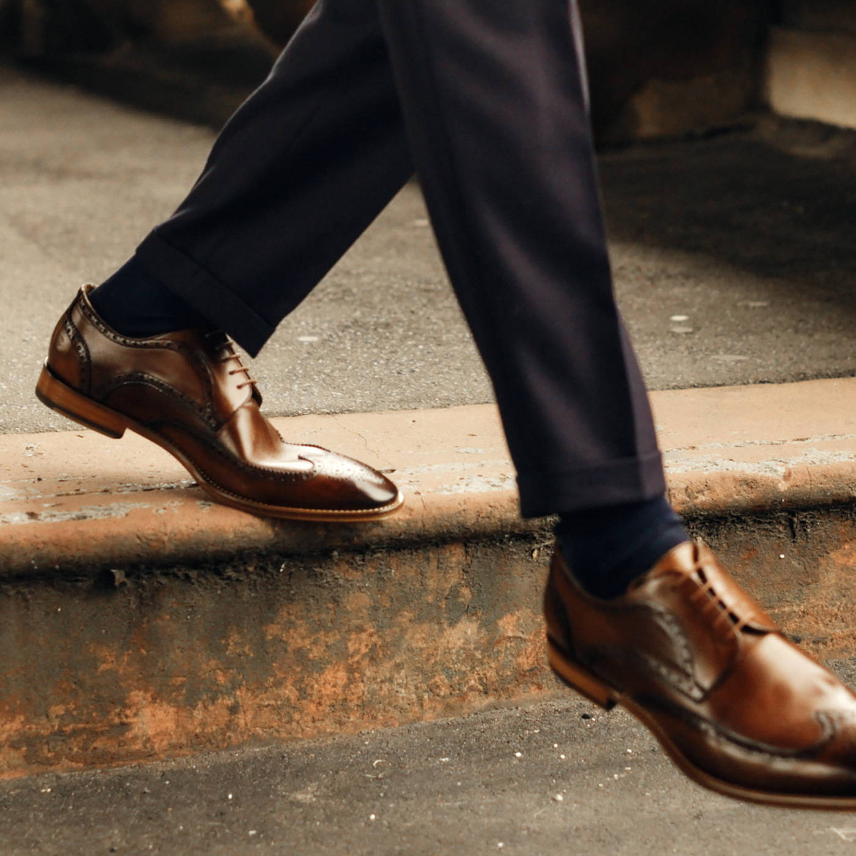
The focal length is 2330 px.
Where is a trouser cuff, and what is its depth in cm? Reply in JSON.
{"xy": [591, 485], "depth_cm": 155.7}
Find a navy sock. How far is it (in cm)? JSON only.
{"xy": [617, 543], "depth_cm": 160.4}
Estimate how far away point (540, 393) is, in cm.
156.5
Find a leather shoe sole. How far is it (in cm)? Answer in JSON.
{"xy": [716, 784], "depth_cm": 157.0}
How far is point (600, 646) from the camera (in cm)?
162.8
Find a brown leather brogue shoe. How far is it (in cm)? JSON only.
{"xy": [732, 689], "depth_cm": 157.6}
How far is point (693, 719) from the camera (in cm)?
158.4
